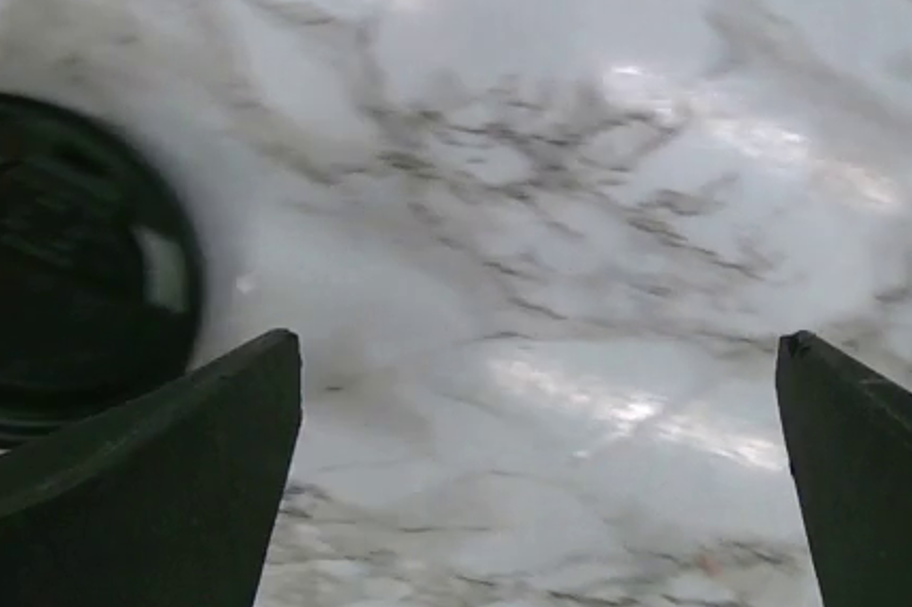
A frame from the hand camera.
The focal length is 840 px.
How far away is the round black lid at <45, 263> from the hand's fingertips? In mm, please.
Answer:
About 142 mm.
